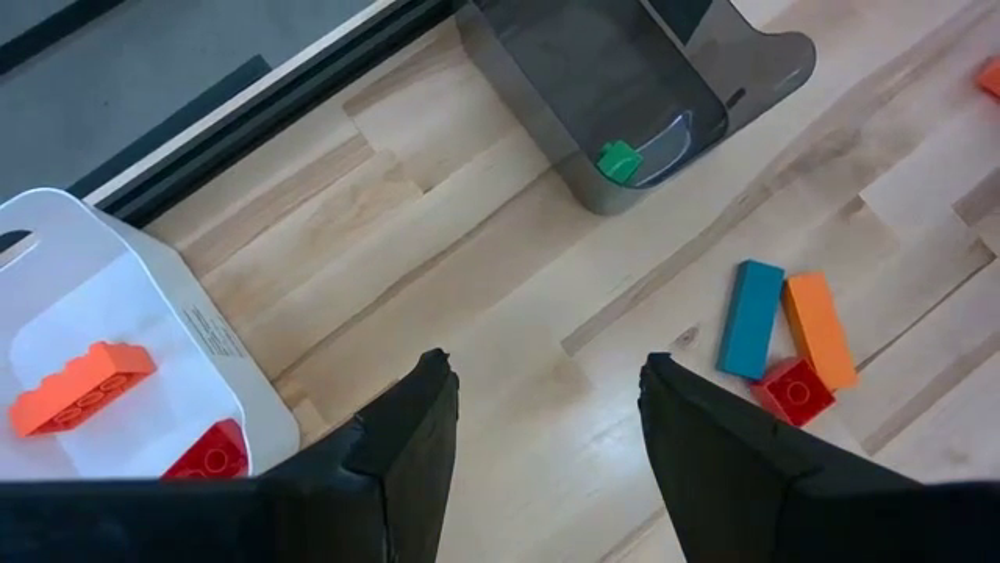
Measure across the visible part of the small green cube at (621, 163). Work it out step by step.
Physical span: about 2.4 cm
Endpoints: (602, 150), (634, 172)
Span in the image = sqrt((634 - 602)^2 + (172 - 150)^2) = 39 px
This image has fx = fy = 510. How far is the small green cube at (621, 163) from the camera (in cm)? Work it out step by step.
Depth = focal length * physical span / span in the image = 510 * 2.4 / 39 = 31.4 cm
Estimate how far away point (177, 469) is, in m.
0.29
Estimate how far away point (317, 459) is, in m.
0.06
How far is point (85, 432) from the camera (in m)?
0.32
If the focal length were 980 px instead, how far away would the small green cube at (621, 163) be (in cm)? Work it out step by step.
Depth = focal length * physical span / span in the image = 980 * 2.4 / 39 = 60.3 cm
